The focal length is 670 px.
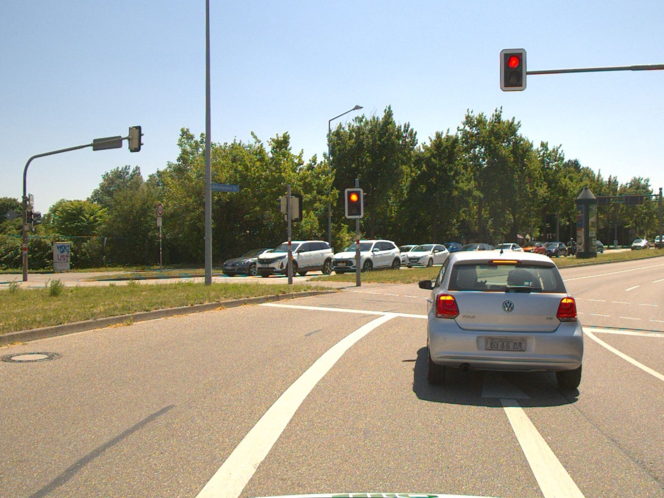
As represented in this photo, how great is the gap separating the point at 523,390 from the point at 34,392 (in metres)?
5.11

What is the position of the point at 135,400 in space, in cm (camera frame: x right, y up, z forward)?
(-194, -142, 667)

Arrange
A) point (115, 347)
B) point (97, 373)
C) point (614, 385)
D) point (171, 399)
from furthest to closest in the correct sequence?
point (115, 347) → point (97, 373) → point (614, 385) → point (171, 399)

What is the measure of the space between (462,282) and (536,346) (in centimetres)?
190

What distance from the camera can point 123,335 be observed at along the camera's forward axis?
11.2 m

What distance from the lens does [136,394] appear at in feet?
22.7

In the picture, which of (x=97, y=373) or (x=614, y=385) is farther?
(x=97, y=373)

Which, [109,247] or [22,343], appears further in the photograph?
[109,247]

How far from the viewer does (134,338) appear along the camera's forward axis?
10.9 meters

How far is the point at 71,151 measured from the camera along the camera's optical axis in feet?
94.4

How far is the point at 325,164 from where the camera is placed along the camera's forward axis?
4268 cm

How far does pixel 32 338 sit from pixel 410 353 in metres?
5.74

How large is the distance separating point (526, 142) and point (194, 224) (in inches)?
1342

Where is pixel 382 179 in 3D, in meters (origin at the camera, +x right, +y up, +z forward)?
(3.57, 4.72, 47.58)

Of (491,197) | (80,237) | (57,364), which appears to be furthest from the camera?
(491,197)

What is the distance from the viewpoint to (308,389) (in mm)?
7257

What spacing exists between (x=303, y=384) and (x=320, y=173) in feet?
118

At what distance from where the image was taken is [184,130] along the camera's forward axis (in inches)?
1612

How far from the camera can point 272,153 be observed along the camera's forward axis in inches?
1662

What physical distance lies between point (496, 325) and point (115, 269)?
34.1 meters

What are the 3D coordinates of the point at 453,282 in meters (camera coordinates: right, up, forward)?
(1.33, -0.35, 7.26)

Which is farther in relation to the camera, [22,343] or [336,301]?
[336,301]

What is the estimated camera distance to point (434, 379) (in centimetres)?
726
